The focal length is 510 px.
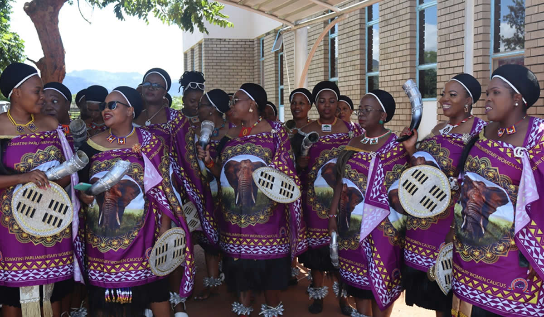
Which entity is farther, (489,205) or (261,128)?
(261,128)

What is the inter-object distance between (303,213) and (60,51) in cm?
449

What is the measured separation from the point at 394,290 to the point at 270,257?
42.2 inches

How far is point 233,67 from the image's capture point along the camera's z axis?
1719 cm

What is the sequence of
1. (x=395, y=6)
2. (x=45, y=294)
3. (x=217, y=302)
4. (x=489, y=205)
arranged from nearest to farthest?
(x=489, y=205)
(x=45, y=294)
(x=217, y=302)
(x=395, y=6)

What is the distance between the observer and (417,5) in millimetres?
7852

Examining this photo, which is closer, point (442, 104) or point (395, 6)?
point (442, 104)

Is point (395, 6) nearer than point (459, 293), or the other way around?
point (459, 293)

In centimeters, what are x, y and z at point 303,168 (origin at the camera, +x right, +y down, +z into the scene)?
(32, 10, 524)

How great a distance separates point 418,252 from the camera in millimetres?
3793

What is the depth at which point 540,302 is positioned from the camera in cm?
282

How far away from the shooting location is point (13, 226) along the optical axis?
141 inches

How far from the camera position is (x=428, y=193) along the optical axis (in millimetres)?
3529

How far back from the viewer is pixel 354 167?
4.13 meters

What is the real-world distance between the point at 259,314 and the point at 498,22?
15.0 feet

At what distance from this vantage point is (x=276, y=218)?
14.6 feet

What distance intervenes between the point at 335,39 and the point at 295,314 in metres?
7.17

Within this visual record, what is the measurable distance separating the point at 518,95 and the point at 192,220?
3237mm

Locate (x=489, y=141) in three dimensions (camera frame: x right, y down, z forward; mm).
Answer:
(1267, -96, 3002)

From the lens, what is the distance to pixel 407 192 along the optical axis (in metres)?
3.60

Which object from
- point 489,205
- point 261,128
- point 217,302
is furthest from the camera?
point 217,302

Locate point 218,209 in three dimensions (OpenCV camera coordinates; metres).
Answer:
(-0.50, 0.48, 4.85)

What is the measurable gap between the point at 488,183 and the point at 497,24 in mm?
4169
